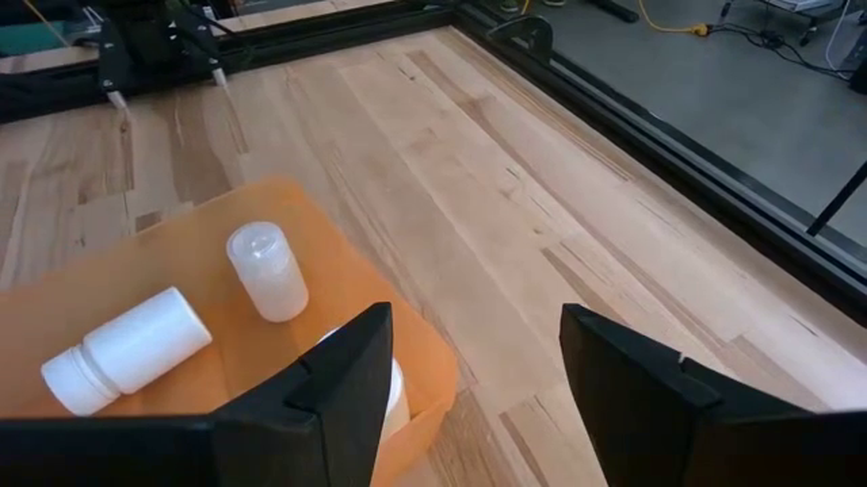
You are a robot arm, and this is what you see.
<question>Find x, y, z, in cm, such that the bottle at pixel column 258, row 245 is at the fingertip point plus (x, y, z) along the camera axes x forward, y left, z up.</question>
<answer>13.5, 11.2, 1.9</answer>
